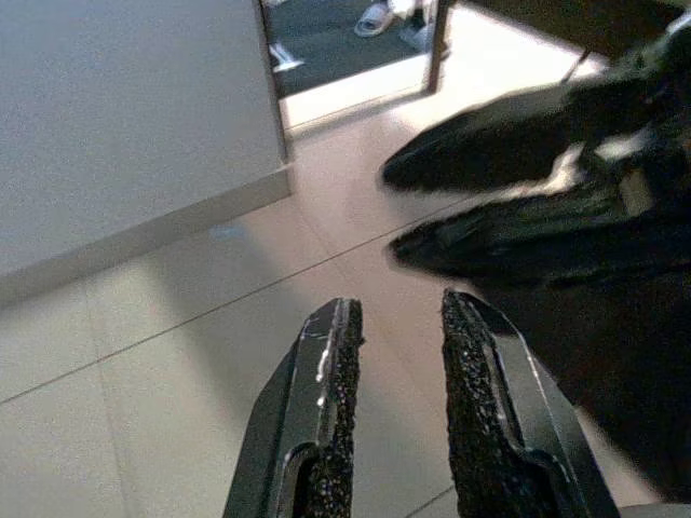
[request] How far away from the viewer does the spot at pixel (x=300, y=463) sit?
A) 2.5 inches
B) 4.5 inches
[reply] A) 2.5 inches
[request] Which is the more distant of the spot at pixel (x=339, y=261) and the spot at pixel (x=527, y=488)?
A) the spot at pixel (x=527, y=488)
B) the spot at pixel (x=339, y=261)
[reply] B) the spot at pixel (x=339, y=261)
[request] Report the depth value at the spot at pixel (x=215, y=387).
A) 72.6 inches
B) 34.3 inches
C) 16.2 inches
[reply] B) 34.3 inches
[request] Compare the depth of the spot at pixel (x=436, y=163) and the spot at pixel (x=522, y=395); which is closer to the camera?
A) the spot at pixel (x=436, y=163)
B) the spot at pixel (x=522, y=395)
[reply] B) the spot at pixel (x=522, y=395)
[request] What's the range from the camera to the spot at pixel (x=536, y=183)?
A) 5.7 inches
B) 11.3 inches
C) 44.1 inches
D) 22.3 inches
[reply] A) 5.7 inches
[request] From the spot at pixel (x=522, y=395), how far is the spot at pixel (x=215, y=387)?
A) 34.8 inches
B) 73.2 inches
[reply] A) 34.8 inches
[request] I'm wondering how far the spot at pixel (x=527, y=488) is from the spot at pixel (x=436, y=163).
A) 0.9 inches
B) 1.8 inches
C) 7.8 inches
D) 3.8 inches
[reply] D) 3.8 inches
